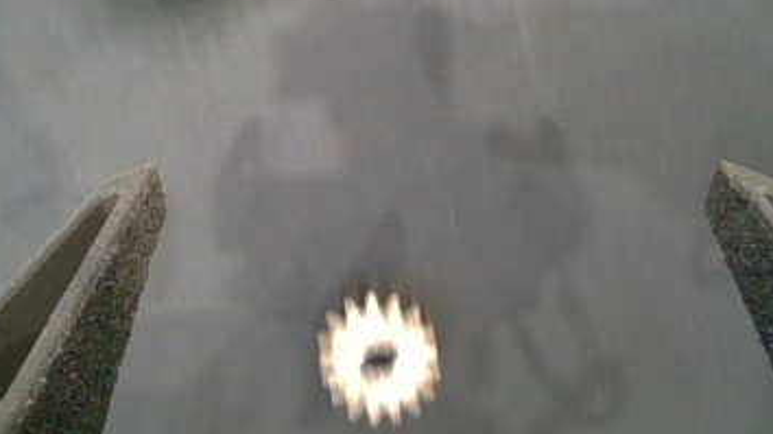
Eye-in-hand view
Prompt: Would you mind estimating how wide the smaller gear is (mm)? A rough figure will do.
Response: 42

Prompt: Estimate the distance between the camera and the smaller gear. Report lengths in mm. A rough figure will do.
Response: 249

